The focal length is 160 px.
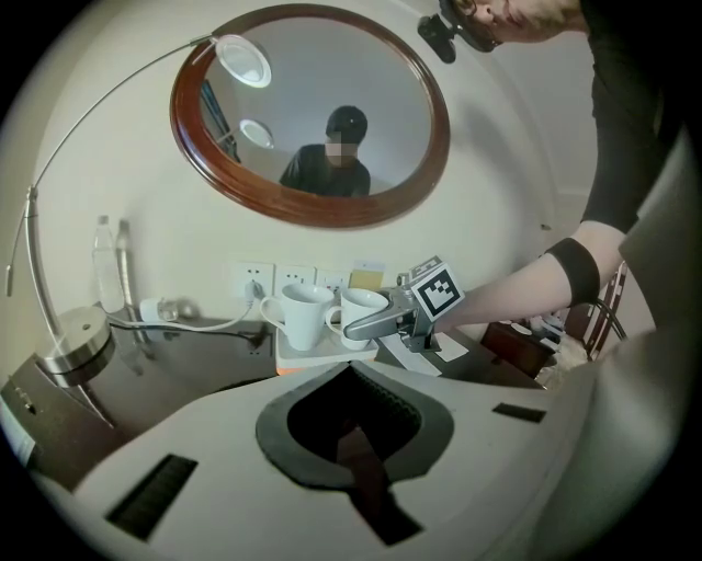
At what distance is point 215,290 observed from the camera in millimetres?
326

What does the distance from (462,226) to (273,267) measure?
2.172ft

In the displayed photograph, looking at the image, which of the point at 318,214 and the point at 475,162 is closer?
the point at 318,214

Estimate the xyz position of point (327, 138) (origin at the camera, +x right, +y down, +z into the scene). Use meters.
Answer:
(-0.043, -0.317, 0.309)

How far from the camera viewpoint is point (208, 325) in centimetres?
30.3

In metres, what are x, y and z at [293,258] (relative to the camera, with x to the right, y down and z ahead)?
(-0.123, -0.047, 0.372)

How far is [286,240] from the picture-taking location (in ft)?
1.167

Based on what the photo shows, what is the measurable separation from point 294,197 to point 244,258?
171mm

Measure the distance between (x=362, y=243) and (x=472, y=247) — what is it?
0.529 m

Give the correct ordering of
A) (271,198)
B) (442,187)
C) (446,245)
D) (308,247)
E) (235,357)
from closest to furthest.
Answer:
(235,357)
(271,198)
(308,247)
(442,187)
(446,245)

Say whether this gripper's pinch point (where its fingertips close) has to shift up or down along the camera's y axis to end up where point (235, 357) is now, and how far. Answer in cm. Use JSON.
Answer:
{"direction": "down", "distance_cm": 8.9}

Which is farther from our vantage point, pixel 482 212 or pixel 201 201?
pixel 482 212

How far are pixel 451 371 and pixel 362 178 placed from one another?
0.491 m

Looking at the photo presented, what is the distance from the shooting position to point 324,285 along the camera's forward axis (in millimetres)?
413

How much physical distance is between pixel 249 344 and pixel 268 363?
66 mm

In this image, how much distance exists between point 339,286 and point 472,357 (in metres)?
0.407

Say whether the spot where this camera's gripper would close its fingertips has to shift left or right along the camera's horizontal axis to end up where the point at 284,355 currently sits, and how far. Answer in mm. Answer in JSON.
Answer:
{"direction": "left", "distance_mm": 105}

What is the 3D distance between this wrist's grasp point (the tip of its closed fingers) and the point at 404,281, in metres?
0.196

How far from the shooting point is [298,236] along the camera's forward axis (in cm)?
36.3

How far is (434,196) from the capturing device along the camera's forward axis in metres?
0.466

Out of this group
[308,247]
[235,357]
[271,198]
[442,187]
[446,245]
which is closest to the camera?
[235,357]

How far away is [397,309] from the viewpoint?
0.784 feet

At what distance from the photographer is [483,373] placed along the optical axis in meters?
0.299

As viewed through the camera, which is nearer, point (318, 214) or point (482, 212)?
point (318, 214)

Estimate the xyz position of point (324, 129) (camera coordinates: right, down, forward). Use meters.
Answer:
(-0.051, -0.338, 0.301)

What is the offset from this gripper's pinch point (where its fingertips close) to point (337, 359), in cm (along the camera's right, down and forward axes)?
(-2.4, 8.5, 15.4)

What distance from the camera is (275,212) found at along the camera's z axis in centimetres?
30.7
